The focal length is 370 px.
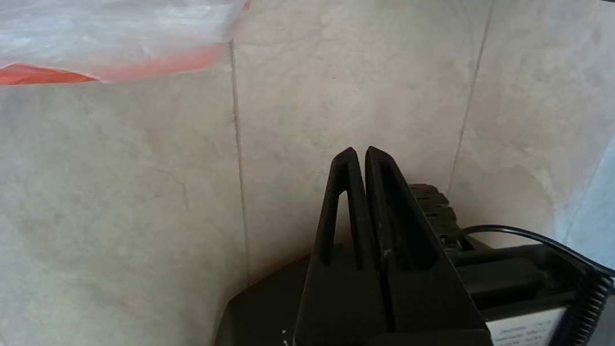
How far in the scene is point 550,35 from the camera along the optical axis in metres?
0.450

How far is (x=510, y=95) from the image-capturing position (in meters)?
0.472

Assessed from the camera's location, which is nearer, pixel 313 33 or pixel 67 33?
pixel 67 33

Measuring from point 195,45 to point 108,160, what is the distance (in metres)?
0.204

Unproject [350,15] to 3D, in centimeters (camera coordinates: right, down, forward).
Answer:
(4.5, -16.5, 38.4)

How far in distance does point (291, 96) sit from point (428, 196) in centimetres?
19.8

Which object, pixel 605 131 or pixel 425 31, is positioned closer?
pixel 425 31

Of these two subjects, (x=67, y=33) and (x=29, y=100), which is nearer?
(x=67, y=33)

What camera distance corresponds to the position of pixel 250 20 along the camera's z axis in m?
0.366

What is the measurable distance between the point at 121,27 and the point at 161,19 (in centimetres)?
2.5

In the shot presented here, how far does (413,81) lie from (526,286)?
25.0cm

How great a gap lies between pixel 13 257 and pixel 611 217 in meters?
0.920

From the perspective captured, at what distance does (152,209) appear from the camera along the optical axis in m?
0.433

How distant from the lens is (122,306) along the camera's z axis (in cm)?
48.8

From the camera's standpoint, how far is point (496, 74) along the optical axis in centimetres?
45.4

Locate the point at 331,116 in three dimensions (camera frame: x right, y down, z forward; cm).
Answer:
(2.8, -6.5, 42.6)

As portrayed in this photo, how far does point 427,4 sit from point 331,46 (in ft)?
0.383

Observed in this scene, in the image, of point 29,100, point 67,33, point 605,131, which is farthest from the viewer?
point 605,131

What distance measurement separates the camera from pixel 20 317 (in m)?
0.465

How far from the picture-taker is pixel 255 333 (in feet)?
1.311

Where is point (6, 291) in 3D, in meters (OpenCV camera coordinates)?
(-0.349, 0.137, 0.444)

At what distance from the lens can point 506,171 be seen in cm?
52.8

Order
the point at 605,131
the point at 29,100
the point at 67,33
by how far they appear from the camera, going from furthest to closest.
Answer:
the point at 605,131
the point at 29,100
the point at 67,33
